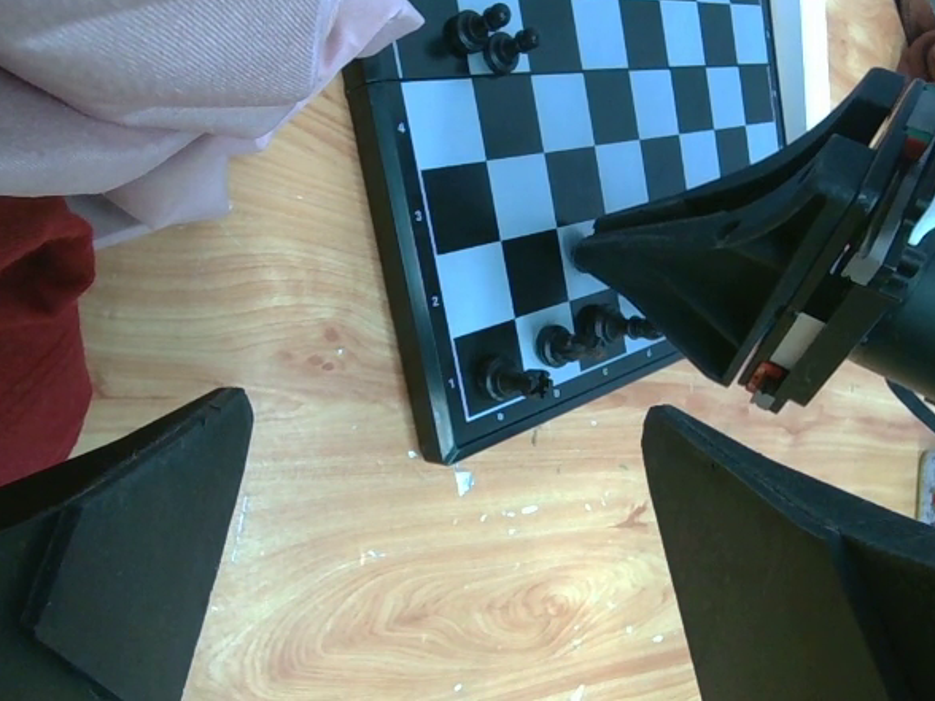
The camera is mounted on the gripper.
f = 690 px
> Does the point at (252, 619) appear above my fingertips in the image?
no
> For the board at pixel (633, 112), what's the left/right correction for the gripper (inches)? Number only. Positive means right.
3.3
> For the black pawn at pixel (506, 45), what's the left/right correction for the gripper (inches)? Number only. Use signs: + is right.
0.8
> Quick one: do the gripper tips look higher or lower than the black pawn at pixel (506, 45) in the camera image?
lower
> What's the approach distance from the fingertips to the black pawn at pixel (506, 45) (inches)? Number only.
6.6
